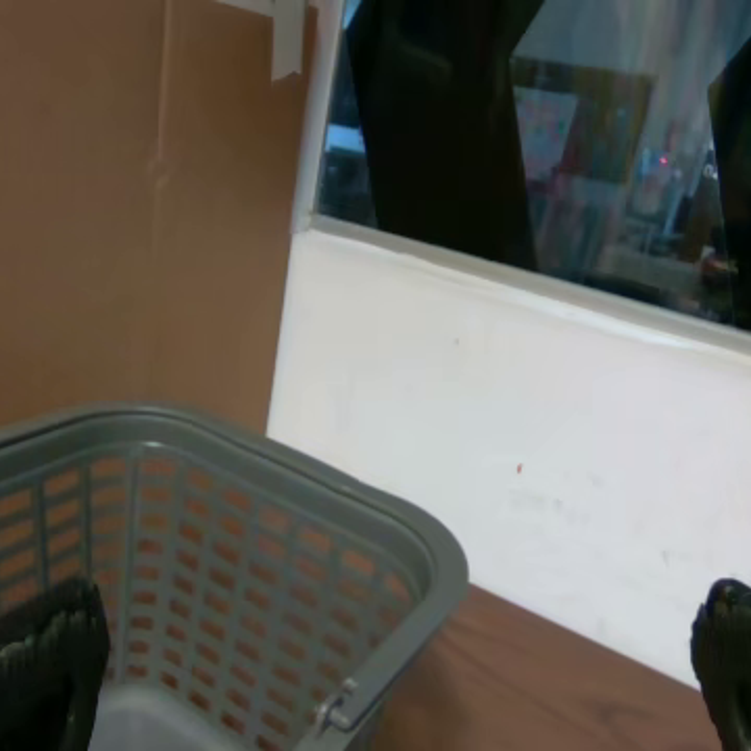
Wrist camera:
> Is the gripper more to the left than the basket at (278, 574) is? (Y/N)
N
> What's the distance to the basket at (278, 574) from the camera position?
47.6 cm
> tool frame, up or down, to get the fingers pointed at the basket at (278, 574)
down
